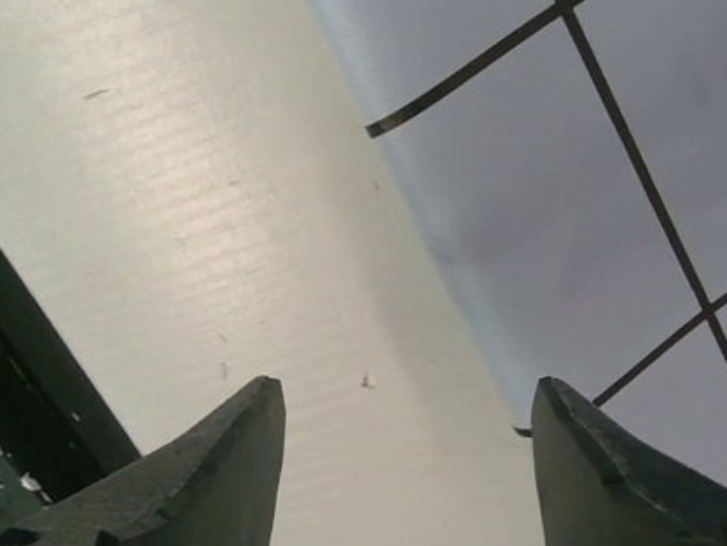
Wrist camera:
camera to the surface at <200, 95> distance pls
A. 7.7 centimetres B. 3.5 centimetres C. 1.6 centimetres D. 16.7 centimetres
D
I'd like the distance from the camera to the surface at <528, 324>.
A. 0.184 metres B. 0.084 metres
A
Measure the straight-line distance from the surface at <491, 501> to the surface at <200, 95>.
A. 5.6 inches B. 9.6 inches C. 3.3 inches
A
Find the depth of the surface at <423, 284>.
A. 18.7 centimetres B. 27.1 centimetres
A
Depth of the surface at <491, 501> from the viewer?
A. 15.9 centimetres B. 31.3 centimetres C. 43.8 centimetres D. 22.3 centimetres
D
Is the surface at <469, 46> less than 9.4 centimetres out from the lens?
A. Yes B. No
B
